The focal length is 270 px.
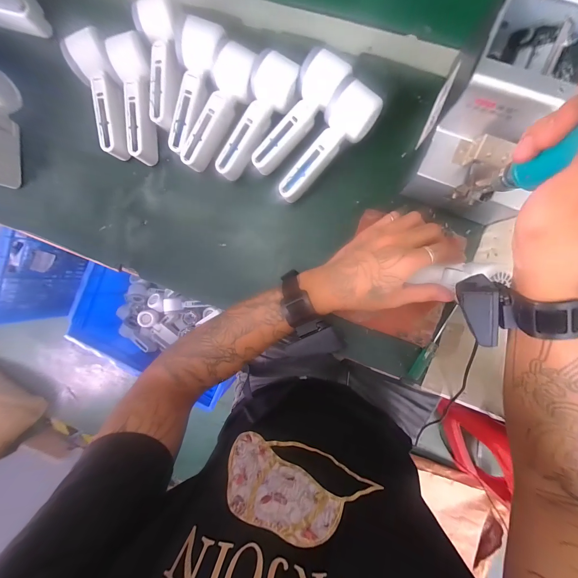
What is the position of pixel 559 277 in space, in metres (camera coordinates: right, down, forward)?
(0.202, -0.009, 0.204)

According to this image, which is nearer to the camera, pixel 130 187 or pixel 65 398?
pixel 130 187

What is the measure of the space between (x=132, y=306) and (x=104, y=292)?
0.09 meters

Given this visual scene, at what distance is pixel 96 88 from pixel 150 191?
0.14 metres

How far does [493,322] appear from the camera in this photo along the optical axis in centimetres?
25.5

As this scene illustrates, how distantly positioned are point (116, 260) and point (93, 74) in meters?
0.25

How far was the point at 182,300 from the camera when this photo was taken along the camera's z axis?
88.4 cm

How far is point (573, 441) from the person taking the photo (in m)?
0.24

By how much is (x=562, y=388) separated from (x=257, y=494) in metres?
0.29

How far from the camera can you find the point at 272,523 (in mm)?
224

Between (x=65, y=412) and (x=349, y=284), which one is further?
(x=65, y=412)

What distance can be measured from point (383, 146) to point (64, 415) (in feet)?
4.74

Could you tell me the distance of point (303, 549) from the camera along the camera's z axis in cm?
21.7

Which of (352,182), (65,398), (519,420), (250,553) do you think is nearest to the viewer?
(250,553)

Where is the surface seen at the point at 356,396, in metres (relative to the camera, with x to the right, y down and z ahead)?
(0.124, 0.197, 0.503)

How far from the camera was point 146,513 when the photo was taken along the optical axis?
23.4cm

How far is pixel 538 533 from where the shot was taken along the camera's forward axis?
0.23 meters

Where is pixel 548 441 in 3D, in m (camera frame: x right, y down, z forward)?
(0.240, 0.141, 0.253)

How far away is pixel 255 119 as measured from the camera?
360 mm

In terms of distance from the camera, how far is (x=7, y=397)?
39.19 inches

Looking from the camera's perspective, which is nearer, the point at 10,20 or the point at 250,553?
the point at 250,553

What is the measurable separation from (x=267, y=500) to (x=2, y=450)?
4.638ft

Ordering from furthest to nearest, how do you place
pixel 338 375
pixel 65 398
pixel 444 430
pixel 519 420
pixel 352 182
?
pixel 65 398 > pixel 444 430 > pixel 338 375 > pixel 352 182 > pixel 519 420
